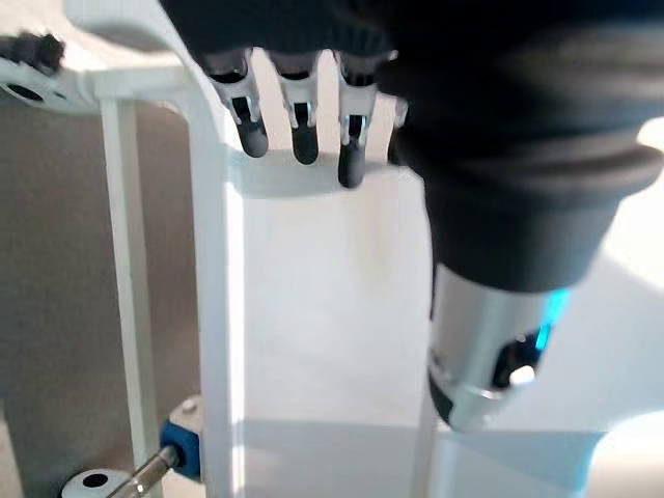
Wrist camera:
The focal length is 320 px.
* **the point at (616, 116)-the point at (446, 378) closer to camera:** The point at (616, 116)
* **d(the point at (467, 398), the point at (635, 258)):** 14.4 centimeters
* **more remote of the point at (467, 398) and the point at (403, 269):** The point at (403, 269)
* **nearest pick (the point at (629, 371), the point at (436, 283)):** The point at (436, 283)
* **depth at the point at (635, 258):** 15.8 centimeters
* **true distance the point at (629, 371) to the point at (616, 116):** 18.4 centimeters
